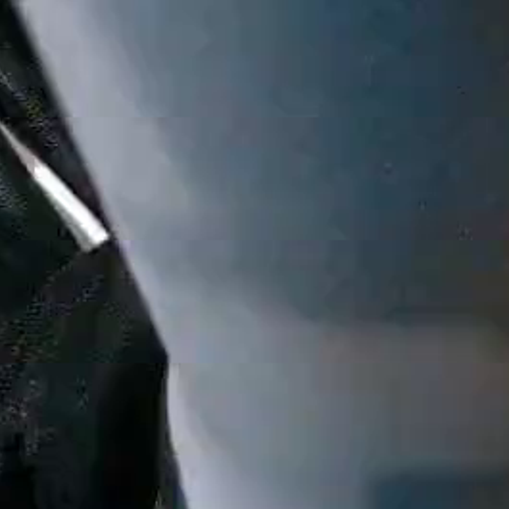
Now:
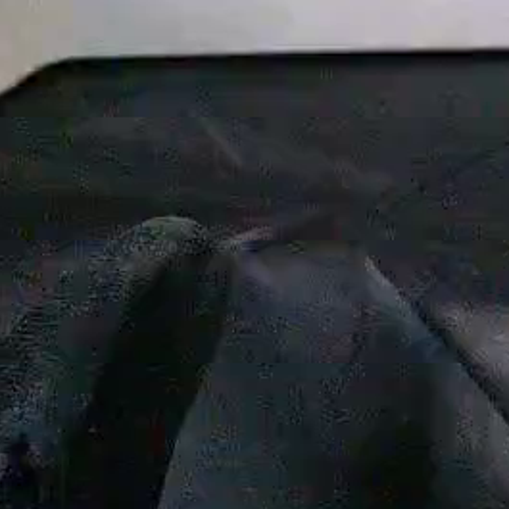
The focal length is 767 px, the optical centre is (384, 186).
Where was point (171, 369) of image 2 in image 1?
on the gripper
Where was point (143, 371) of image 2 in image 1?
on the gripper
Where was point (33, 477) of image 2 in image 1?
on the gripper
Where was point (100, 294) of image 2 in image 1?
on the gripper
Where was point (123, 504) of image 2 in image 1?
on the gripper
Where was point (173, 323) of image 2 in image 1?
on the gripper
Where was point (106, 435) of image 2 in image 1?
on the gripper
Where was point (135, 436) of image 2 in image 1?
on the gripper
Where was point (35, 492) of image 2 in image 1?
on the gripper
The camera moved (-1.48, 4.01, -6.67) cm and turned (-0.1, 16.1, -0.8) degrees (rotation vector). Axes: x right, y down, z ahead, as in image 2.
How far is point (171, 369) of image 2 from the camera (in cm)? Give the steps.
In image 1: it moves with the camera, so can't triangulate
Depth by eye ≈ 8.8 cm
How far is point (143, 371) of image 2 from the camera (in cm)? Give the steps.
In image 1: it moves with the camera, so can't triangulate
Depth by eye ≈ 8.1 cm
